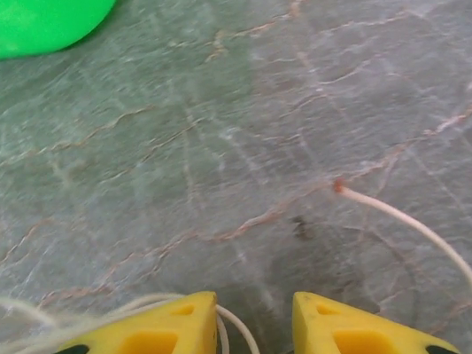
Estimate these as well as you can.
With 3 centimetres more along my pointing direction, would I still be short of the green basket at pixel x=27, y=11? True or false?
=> True
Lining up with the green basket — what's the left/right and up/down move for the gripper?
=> Left by 7.2 centimetres, up by 7.2 centimetres
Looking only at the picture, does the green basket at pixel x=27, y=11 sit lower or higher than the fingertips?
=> Higher
